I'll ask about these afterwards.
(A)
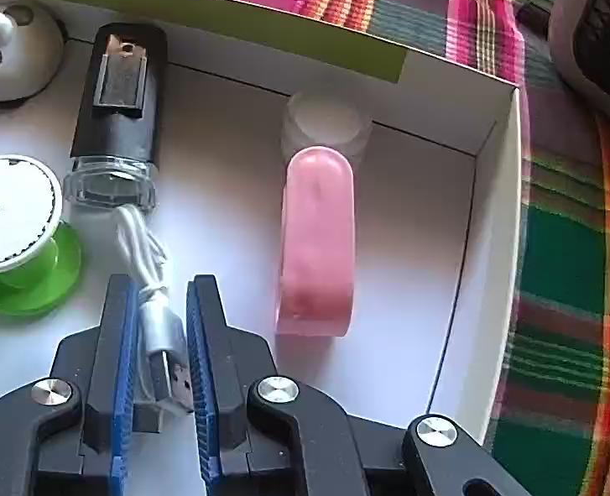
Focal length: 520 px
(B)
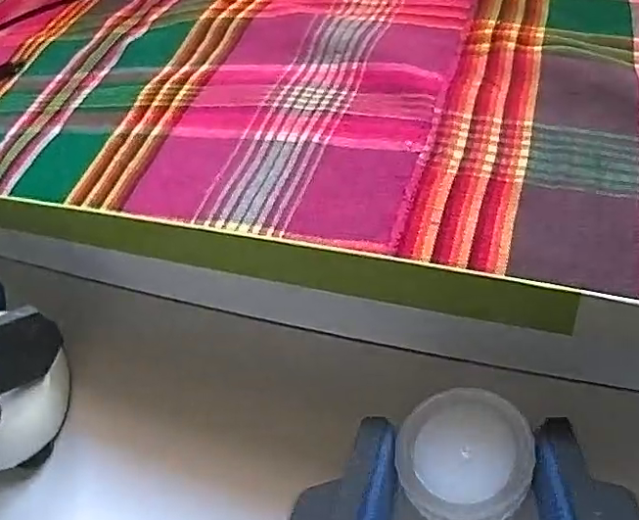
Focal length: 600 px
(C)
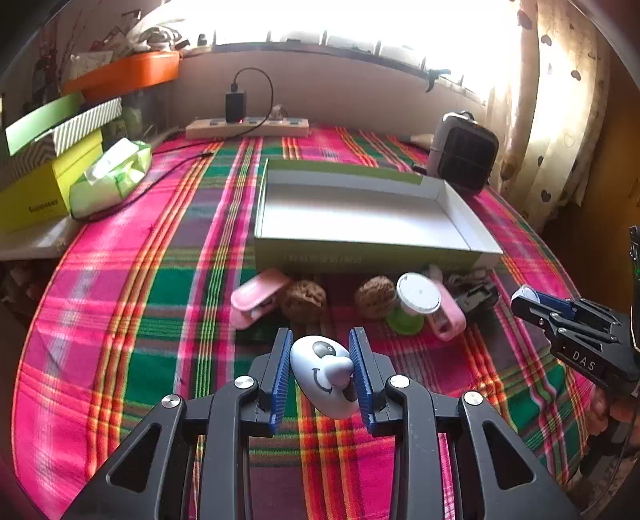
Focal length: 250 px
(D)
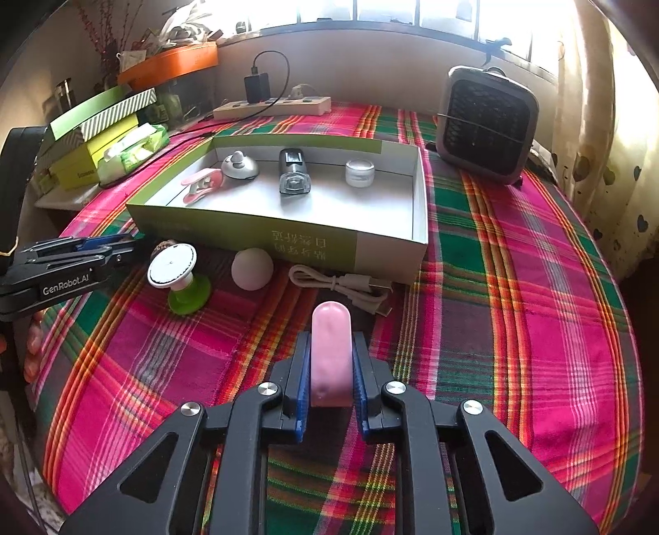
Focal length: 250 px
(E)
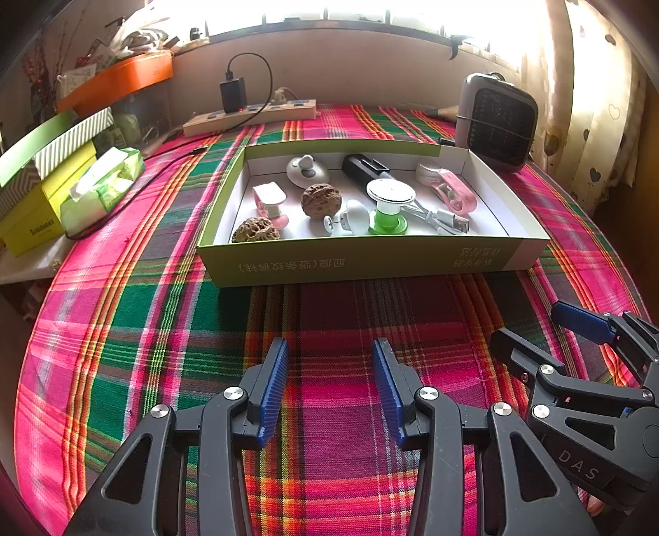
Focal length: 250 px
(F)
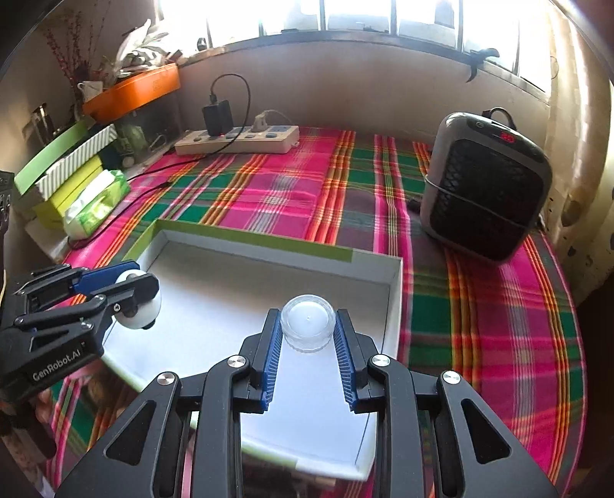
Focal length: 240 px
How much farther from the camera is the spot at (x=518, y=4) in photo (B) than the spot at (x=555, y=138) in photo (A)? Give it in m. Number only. 0.043
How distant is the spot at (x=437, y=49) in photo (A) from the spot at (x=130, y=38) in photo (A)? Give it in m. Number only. 0.130
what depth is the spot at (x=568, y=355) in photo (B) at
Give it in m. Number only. 0.120
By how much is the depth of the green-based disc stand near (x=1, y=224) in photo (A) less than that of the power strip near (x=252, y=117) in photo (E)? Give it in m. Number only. 0.257
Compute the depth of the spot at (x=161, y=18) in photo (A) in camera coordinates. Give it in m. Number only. 0.160
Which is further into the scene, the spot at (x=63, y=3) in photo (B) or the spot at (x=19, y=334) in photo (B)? spot at (x=63, y=3) in photo (B)
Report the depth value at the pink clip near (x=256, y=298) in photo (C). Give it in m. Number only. 0.147
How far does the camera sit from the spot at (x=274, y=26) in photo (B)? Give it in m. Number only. 0.255
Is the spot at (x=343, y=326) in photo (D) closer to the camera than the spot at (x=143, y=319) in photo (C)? Yes.
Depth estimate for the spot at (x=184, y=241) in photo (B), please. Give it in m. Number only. 0.143
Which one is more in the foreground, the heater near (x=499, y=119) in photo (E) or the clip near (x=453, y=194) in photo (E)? clip
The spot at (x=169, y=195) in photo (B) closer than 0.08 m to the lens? No.
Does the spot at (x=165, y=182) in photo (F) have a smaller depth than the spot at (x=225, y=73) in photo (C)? Yes.
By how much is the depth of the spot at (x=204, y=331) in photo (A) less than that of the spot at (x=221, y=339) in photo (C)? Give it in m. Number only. 0.048
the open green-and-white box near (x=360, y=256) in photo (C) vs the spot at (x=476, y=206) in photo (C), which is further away spot at (x=476, y=206) in photo (C)
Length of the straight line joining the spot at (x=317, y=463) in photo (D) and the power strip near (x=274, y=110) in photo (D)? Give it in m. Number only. 0.531
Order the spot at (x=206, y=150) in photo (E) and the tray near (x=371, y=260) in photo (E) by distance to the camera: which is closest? tray near (x=371, y=260) in photo (E)
